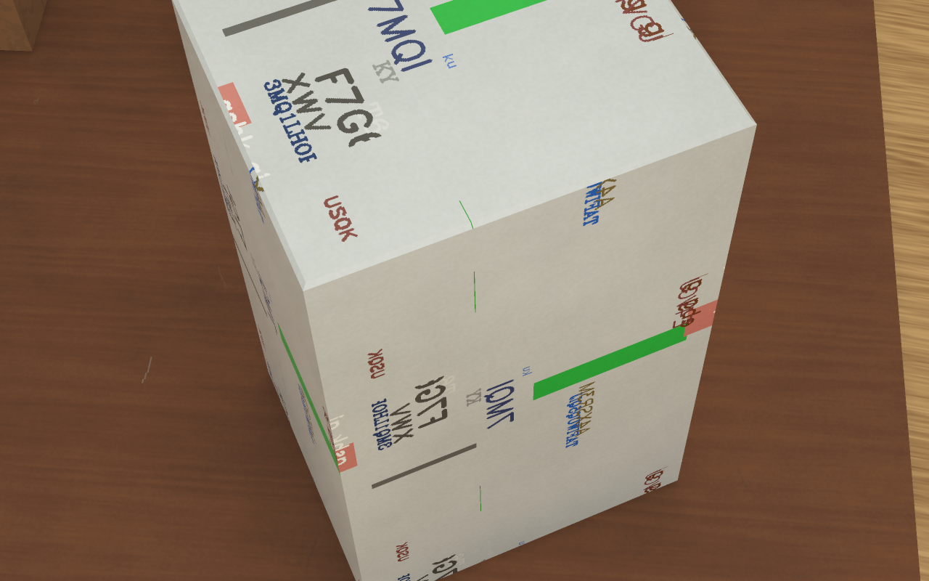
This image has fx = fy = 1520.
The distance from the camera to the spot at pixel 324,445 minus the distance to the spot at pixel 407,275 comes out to 55 mm.
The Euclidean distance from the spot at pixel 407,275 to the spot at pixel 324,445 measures 67 mm.
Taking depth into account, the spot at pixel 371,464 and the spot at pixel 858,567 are 124 mm apart.
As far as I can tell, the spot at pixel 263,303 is 308 mm from the camera.
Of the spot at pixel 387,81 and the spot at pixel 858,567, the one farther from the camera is the spot at pixel 858,567.
